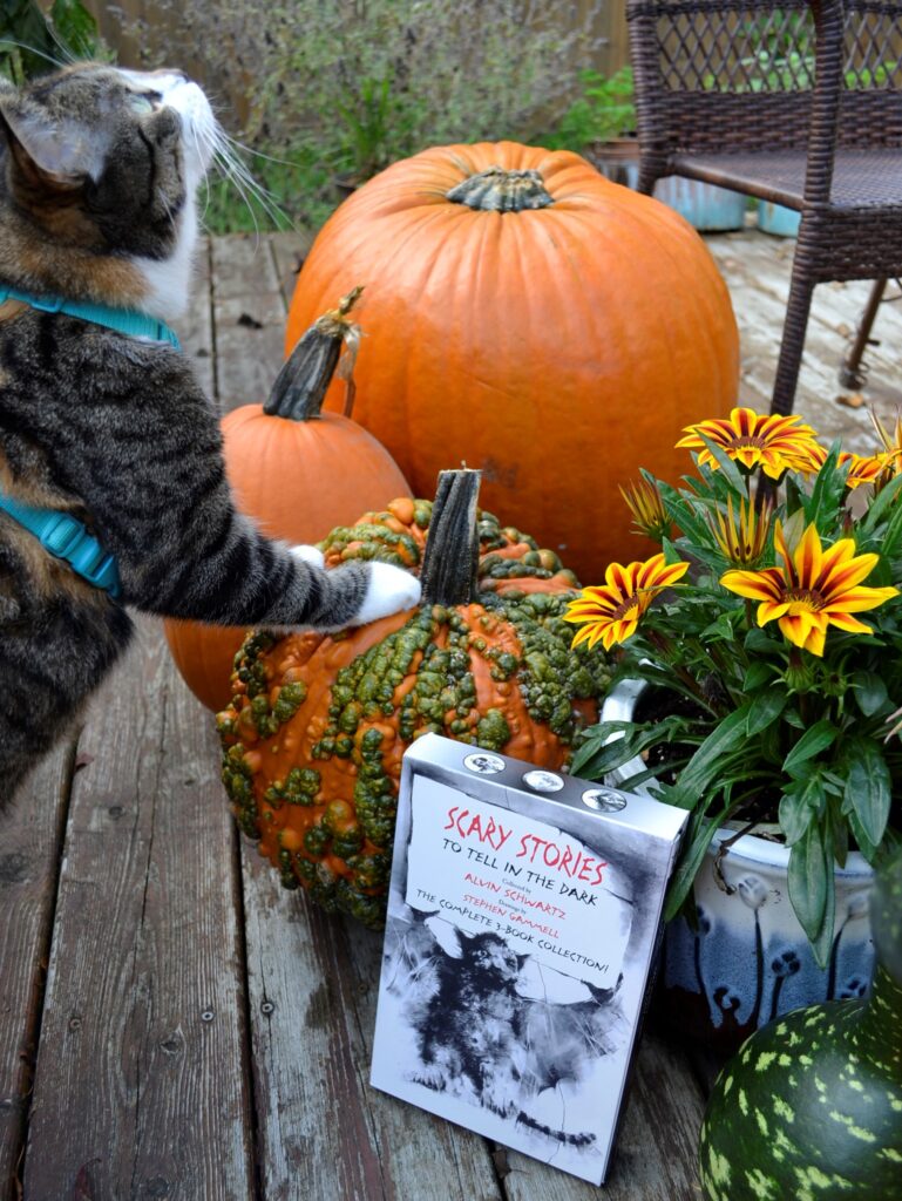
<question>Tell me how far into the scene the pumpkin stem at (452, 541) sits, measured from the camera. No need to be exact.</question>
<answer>96 cm</answer>
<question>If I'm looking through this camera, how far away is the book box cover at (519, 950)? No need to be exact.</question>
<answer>86 cm</answer>
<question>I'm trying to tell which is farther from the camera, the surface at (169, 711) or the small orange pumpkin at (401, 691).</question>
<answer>the surface at (169, 711)</answer>
